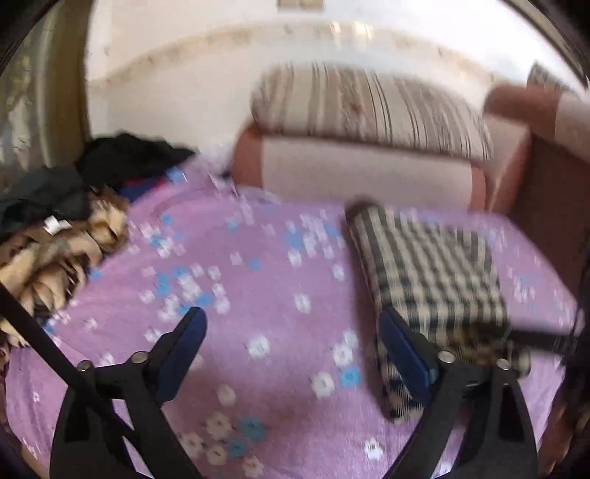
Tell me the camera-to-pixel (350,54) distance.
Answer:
Somewhere near 57.5 centimetres.
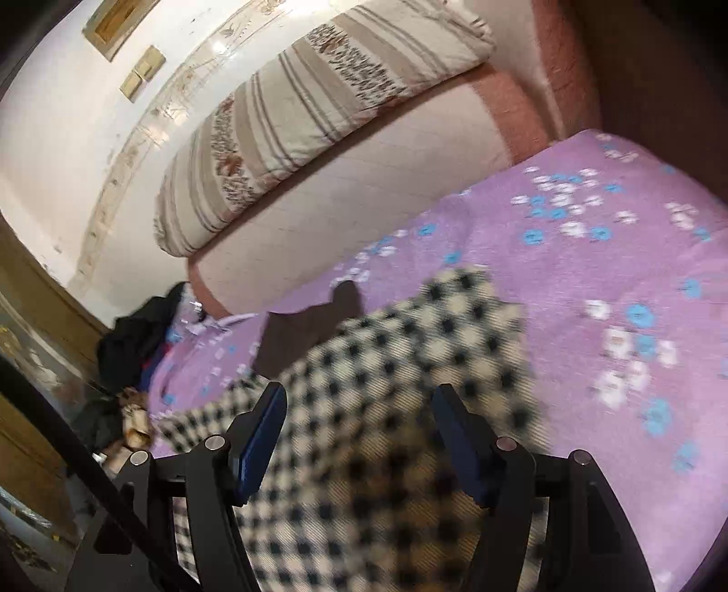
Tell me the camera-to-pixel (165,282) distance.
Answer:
Somewhere near 87.4 centimetres.
